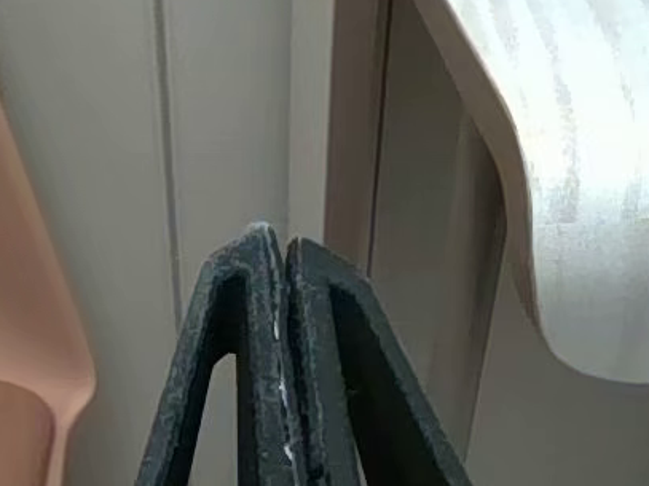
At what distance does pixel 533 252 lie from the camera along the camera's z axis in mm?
236

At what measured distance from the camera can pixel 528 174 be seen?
242 millimetres

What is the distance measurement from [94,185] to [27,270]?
0.145 m

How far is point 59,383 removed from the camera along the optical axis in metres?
0.597

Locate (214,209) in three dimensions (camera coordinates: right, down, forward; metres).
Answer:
(-0.075, -0.022, 0.690)

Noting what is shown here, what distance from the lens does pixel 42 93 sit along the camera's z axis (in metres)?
0.626

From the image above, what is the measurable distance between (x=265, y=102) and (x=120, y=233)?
0.452ft

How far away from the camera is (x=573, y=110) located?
0.264 meters

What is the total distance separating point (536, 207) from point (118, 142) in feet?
1.492

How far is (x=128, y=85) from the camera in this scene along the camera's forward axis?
24.80 inches

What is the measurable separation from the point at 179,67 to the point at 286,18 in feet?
0.231

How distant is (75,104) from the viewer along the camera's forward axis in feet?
2.077

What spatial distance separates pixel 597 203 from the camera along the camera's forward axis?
0.781ft

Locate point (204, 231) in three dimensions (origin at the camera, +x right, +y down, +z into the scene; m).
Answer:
(-0.083, -0.008, 0.701)

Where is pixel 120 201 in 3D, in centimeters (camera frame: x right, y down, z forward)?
(-13.7, -2.8, 67.9)

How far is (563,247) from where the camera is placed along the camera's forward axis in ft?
0.773
